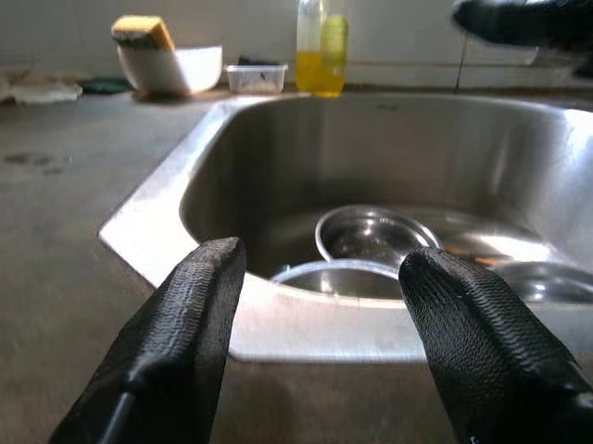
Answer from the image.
Q1. In this image, is the bowl at [183, 71] narrower than 4 in?
A1. Yes.

Q2. What is the maximum extent of the bowl at [183, 71]? Round it.
A2. ~5 in.

